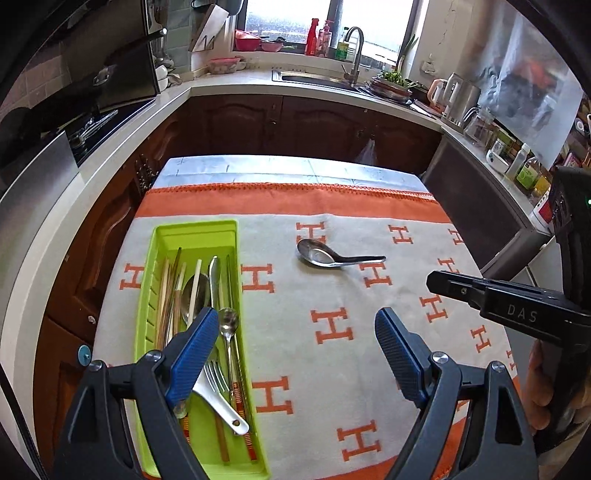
camera-to-surface at [372, 320] distance (cm) = 27.5
shallower of the surface at [282, 396] and the surface at [111, 285] = surface at [282, 396]
more distant: the surface at [403, 204] or the surface at [262, 75] = surface at [262, 75]
camera-to-surface at [383, 404] distance (cm) = 20.5
viewer distance to the surface at [450, 332] (cm) = 27.2
